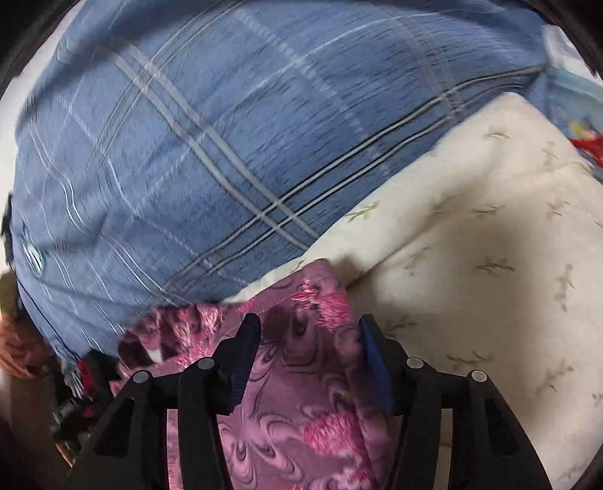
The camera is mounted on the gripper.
(1) hey which is further back, the spot at (271, 201) or the cream sheet at pixel (490, 301)
Return JSON.
Solution: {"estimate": "spot at (271, 201)"}
(2) Can you estimate how far the blue checked shirt at pixel (226, 151) is from the spot at (491, 150)? (in inches) A rough figure will do. Return JSON.
Solution: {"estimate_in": 6}
(3) Is the gap between the camera and the spot at (491, 150) smaller than 7 inches? Return JSON.
Solution: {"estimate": true}
(4) what is distance of the blue checked shirt at pixel (226, 151) to the camera
(in inches) A rough figure will do. Return JSON.
Solution: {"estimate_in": 5}
(5) Can you tell how far the spot at (391, 77) is from the camera? (in inches) A rough figure will do. Return JSON.
Solution: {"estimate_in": 4}
